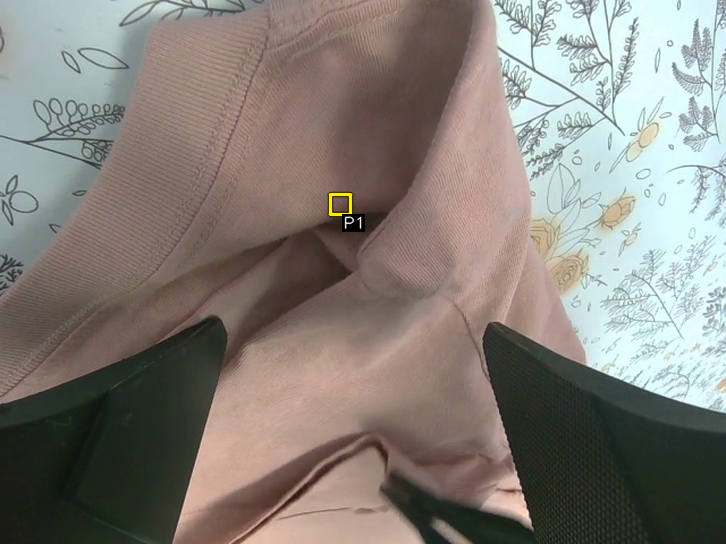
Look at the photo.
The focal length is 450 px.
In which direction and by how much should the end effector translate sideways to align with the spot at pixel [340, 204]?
0.003 m left

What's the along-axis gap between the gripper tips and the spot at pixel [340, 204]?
About 0.022 m

